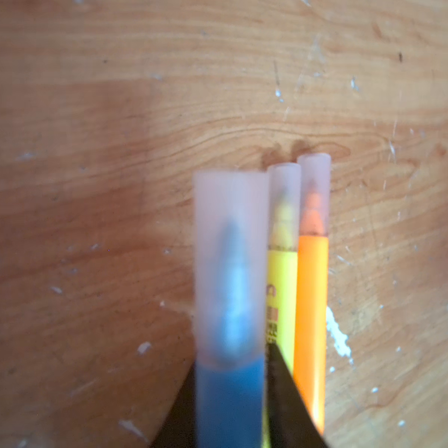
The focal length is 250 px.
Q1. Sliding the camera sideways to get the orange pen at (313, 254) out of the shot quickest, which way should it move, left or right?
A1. left

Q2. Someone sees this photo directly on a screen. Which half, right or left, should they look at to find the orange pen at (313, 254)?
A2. right

